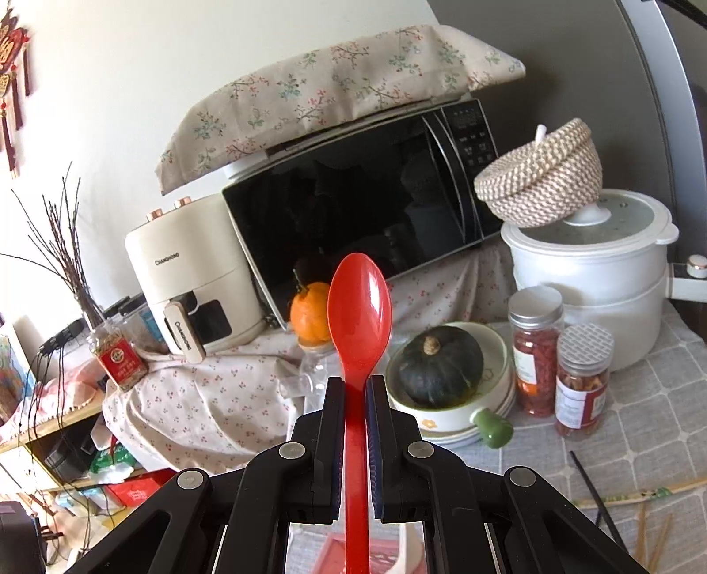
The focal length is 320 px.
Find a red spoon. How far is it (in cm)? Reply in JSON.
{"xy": [359, 309], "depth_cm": 13.2}
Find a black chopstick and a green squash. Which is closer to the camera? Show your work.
Black chopstick: pixel (585, 477), depth ~ 22.3 cm
Green squash: pixel (440, 365), depth ~ 33.1 cm
Compare the depths: 22.3 < 33.1
Answer: black chopstick
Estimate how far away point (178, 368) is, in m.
0.57
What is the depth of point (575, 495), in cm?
21.4
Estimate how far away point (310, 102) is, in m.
0.40
